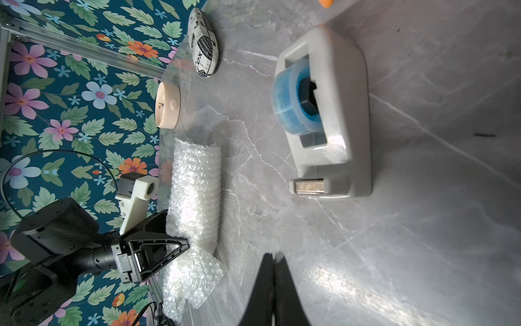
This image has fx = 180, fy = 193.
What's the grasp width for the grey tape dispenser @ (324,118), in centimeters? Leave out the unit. 7.1
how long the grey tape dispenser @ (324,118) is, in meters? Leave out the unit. 0.108
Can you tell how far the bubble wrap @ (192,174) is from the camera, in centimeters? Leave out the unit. 25.9
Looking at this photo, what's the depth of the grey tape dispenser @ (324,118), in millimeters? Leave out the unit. 124
